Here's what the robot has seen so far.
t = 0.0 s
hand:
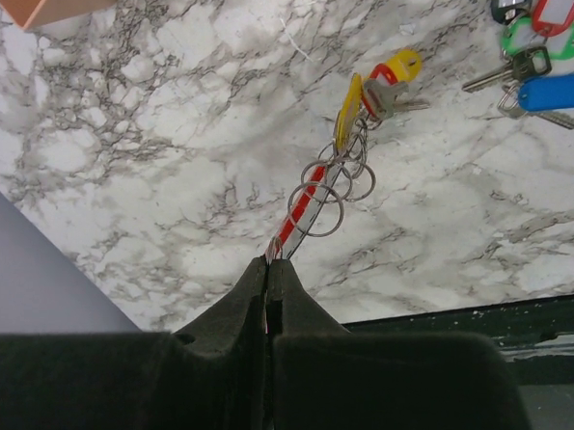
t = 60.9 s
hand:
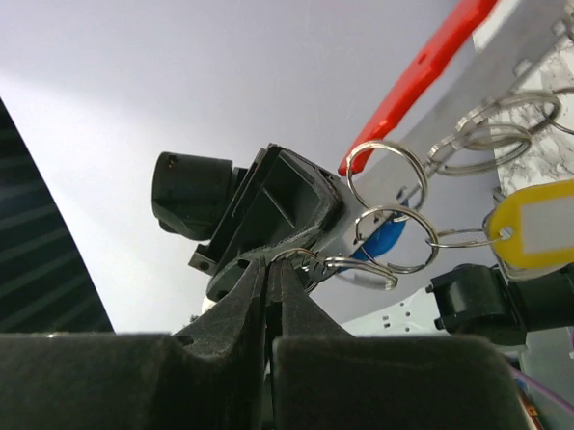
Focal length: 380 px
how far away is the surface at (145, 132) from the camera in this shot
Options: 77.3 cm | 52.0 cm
77.3 cm
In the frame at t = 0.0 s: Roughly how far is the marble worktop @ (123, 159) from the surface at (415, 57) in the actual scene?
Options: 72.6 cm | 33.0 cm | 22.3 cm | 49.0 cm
33.0 cm
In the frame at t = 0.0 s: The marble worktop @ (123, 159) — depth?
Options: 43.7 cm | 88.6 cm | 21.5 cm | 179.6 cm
43.7 cm
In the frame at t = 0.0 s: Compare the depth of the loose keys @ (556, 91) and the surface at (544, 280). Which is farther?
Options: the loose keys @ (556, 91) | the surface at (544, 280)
the surface at (544, 280)
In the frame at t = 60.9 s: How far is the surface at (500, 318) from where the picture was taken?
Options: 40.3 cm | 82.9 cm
40.3 cm
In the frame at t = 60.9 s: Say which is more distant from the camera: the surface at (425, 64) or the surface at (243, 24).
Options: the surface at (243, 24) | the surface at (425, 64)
the surface at (243, 24)
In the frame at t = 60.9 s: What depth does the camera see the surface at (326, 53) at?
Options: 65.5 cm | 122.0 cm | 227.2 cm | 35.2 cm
65.5 cm
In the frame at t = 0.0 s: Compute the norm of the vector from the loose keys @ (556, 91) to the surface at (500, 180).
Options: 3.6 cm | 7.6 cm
7.6 cm
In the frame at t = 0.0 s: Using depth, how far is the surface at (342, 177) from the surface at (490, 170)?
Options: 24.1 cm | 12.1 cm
12.1 cm
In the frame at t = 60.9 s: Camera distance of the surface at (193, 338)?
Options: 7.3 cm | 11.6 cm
7.3 cm
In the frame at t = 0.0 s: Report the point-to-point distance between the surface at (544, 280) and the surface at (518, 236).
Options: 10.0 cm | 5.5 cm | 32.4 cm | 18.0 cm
5.5 cm
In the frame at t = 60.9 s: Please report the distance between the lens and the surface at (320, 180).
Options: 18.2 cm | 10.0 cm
18.2 cm
